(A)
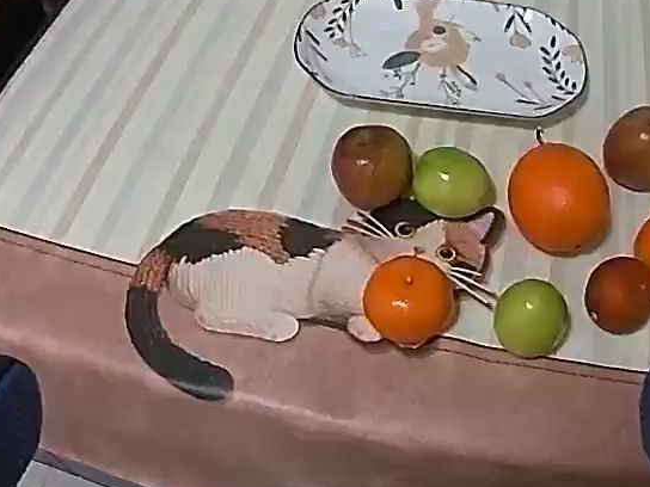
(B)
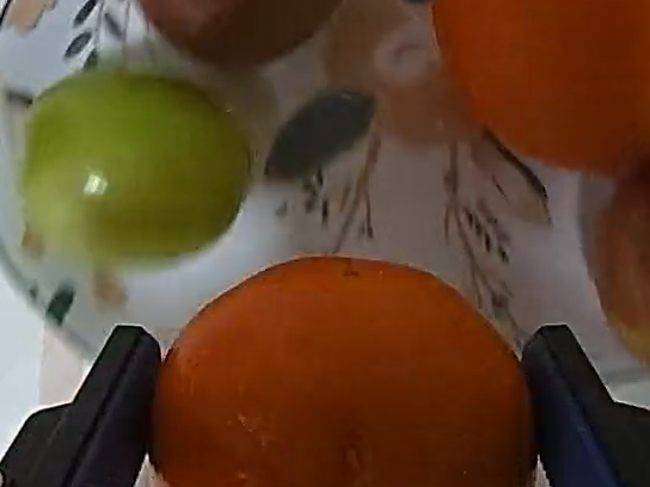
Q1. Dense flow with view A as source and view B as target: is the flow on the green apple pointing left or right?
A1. left

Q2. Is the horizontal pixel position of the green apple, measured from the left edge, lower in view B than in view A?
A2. yes

